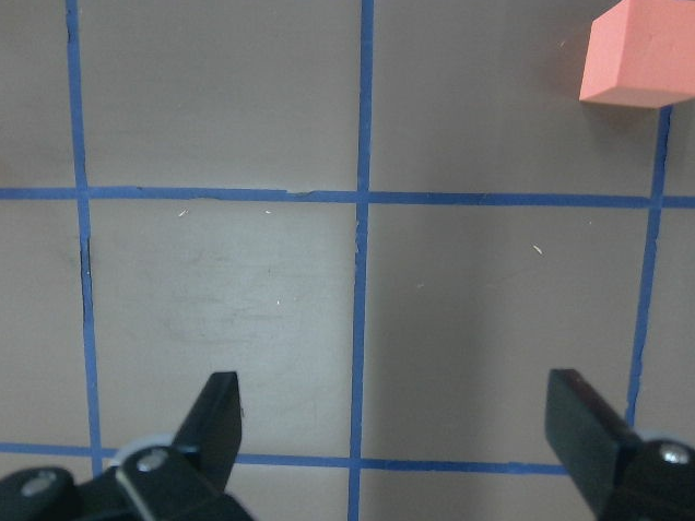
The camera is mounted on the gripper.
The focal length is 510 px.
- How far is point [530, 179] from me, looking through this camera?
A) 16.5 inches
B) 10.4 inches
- A) 16.5 inches
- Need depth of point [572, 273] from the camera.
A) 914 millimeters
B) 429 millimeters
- B) 429 millimeters
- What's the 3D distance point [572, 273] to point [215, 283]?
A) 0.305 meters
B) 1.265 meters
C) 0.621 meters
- A) 0.305 meters
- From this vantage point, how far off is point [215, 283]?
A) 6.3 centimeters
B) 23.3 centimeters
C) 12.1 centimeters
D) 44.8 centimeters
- D) 44.8 centimeters
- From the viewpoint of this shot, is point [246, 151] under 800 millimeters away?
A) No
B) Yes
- B) Yes
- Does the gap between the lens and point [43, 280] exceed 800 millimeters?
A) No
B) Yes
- A) No
